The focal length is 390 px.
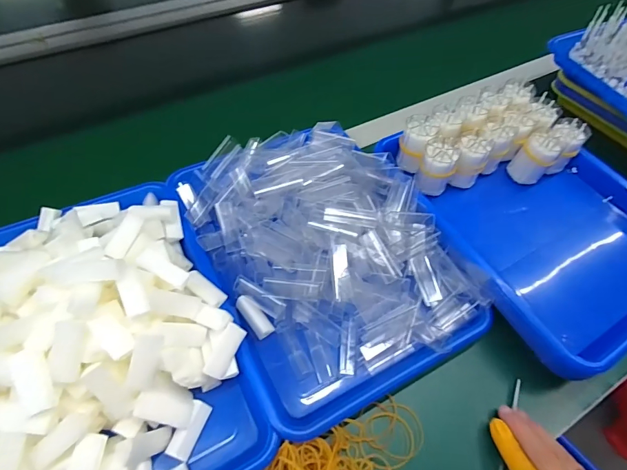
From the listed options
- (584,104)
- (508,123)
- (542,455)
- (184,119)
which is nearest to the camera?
(542,455)

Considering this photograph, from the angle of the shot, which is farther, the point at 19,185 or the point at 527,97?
the point at 19,185

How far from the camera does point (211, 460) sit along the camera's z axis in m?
0.331

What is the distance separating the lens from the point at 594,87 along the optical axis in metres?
0.571

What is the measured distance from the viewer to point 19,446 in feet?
0.899

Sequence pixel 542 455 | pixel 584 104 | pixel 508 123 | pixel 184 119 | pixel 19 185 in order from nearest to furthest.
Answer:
1. pixel 542 455
2. pixel 508 123
3. pixel 584 104
4. pixel 19 185
5. pixel 184 119

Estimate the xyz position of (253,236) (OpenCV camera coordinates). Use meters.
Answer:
(-0.062, 0.001, 0.406)

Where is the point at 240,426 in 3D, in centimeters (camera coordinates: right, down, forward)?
(-6.5, 17.1, 34.8)

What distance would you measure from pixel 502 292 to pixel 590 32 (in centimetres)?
46.8

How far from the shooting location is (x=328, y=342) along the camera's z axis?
1.256ft

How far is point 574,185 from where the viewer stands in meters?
0.510

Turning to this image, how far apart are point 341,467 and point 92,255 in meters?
0.276

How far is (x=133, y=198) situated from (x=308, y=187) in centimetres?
20.5

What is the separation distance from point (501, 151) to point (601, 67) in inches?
10.09

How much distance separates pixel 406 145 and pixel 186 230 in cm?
27.3

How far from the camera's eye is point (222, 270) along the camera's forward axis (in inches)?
16.67

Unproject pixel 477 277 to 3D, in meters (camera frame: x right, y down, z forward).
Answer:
(0.168, 0.043, 0.399)

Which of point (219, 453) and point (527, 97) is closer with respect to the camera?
point (219, 453)

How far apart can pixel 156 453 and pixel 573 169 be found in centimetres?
58.3

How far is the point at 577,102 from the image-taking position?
2.060 feet

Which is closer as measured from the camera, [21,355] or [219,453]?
[21,355]

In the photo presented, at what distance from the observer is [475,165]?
1.486ft

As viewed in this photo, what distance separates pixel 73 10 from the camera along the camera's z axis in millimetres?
1456
